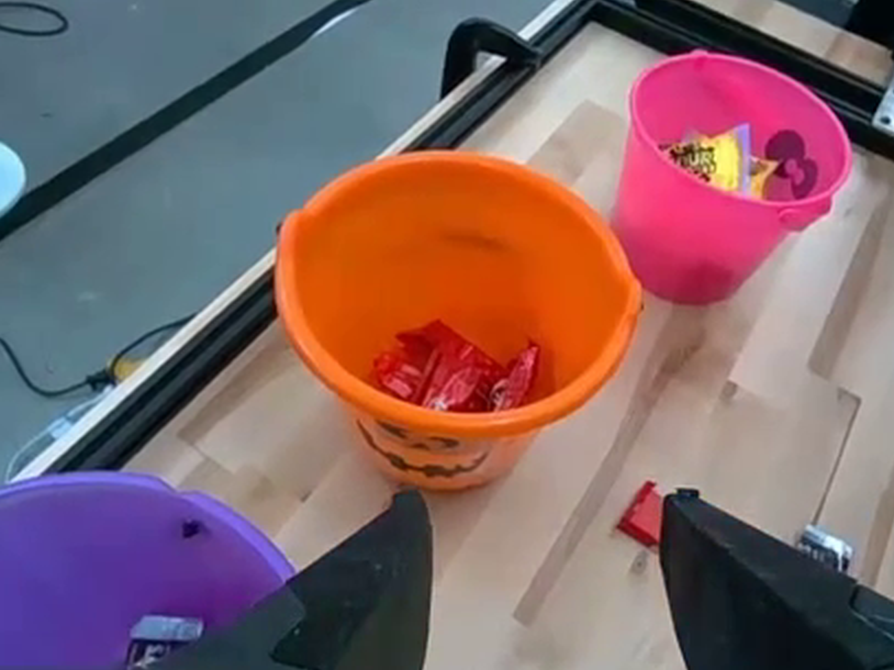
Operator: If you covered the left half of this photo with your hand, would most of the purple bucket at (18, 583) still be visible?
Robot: No.
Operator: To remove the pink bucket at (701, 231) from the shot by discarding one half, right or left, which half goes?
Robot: Right.
